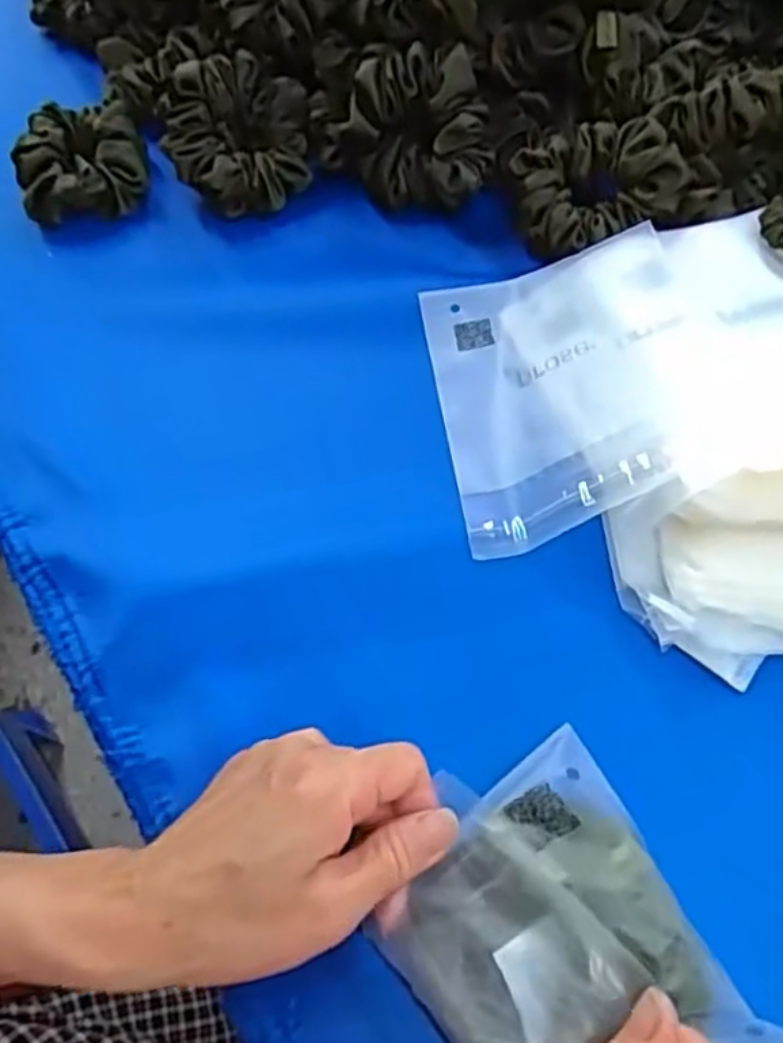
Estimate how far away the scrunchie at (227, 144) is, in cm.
52.7
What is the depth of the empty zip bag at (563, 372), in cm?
43.7
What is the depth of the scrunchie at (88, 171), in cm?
53.8
